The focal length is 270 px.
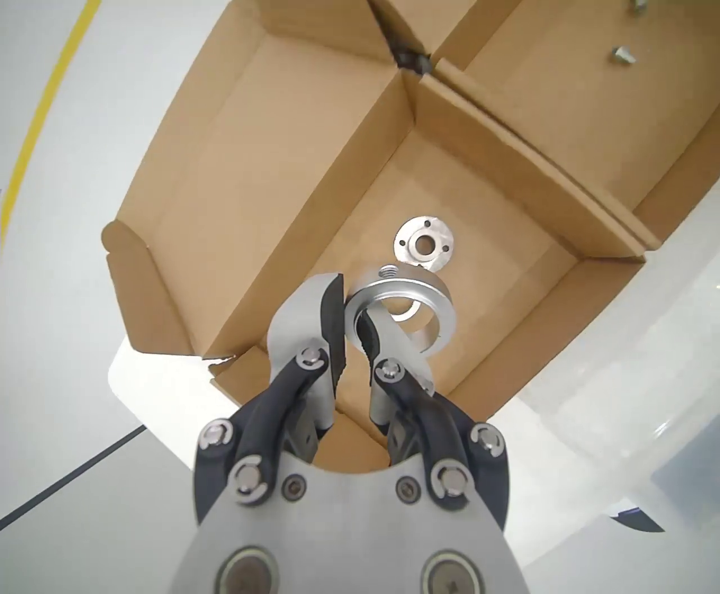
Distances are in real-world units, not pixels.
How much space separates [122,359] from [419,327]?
0.419 m

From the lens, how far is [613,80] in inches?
8.35

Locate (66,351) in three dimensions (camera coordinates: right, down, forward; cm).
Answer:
(-159.3, 28.5, 139.8)

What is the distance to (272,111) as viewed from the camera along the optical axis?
0.787 feet

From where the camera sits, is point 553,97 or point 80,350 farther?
point 80,350

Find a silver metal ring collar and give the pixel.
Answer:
(401, 284)

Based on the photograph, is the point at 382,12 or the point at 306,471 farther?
the point at 382,12

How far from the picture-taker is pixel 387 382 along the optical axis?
83 millimetres

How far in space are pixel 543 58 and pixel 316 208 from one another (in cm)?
24.7

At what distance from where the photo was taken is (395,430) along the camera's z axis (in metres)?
0.085

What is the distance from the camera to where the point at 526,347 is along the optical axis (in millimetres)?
233

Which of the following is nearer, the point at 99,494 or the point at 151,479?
the point at 99,494

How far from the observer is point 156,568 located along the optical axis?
1.410 feet

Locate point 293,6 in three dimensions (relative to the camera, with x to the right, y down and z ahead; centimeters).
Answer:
(-5.1, -26.0, 21.9)

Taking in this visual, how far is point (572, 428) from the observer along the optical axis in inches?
10.57

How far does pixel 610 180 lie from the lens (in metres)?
0.227

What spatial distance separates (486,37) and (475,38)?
0.080 feet

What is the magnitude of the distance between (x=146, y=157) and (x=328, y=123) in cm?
28.0
